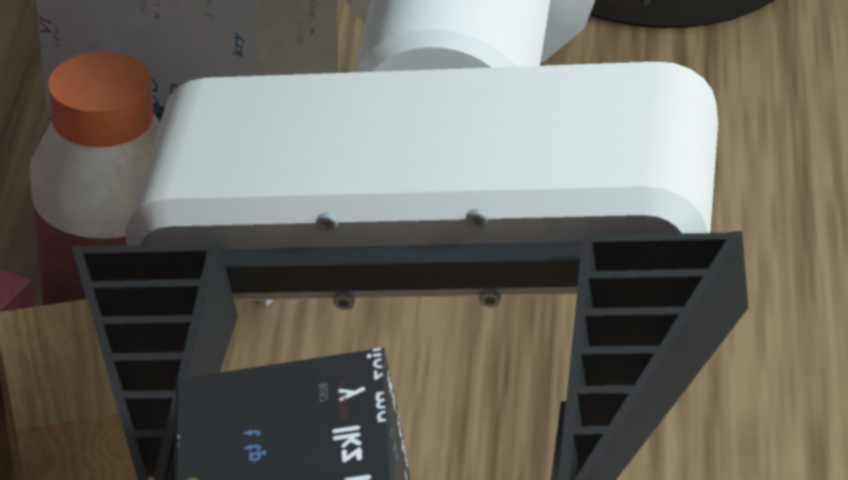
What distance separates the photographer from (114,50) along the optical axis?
0.804m

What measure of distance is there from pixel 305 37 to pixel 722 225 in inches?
6.69

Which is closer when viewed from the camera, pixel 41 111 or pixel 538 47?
pixel 538 47

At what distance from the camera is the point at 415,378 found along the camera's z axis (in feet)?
2.611

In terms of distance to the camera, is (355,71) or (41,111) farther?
(41,111)

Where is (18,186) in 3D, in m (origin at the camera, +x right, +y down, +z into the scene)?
(-0.138, -0.018, 0.868)

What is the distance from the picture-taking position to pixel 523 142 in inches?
22.62

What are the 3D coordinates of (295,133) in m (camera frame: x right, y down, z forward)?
(-0.030, -0.025, 0.589)

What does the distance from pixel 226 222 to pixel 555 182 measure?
0.247ft

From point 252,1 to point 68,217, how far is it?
3.29 inches

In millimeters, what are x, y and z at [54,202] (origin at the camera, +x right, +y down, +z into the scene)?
(-109, -11, 750)

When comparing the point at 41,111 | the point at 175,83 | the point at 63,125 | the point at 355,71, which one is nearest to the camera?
the point at 355,71

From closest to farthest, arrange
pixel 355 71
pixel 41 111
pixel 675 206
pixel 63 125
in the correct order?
pixel 675 206, pixel 355 71, pixel 63 125, pixel 41 111

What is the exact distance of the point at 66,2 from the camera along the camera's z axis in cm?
80.7

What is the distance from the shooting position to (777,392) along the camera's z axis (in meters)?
0.794

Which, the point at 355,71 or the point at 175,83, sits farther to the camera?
the point at 175,83

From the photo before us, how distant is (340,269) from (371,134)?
3.4 centimetres

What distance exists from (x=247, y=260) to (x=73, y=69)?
0.193m

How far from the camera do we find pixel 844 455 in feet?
2.534

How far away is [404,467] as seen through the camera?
533 millimetres

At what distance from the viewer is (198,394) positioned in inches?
20.63

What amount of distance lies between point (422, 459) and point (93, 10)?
0.176 m

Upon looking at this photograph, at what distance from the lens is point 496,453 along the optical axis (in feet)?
2.527
